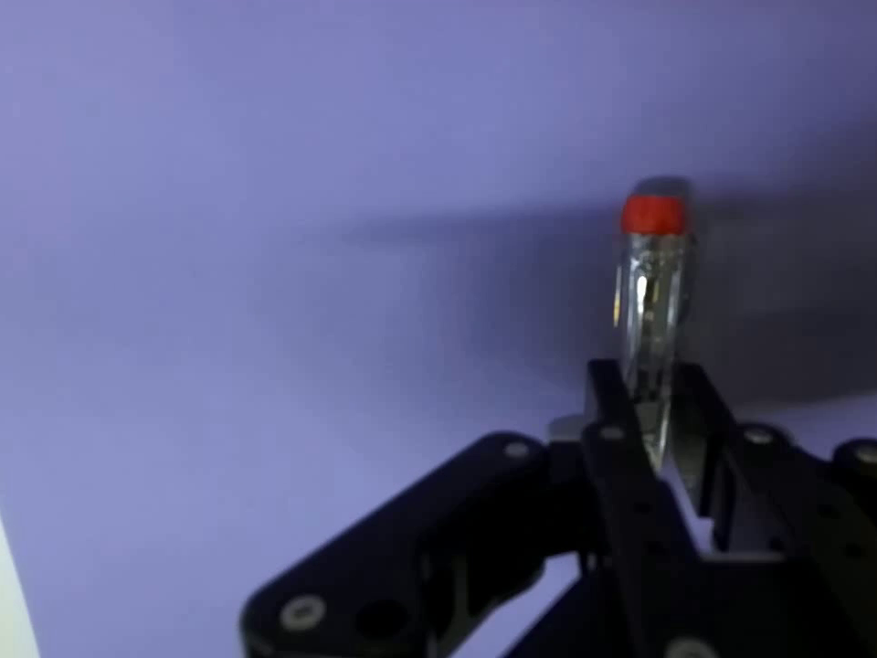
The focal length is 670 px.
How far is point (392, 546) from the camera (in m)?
0.095
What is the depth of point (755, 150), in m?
0.165
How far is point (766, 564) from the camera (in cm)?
9.6
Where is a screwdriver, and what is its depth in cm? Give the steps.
Pixel: (652, 284)
Endpoints: (614, 319), (680, 324)
Apparent size = √((680 - 614)² + (324 - 319)²) = 66 px
Real size ≈ 1.7 cm
Depth = focal length × real size / apparent size = 670 × 1.7 / 66 = 17.3 cm
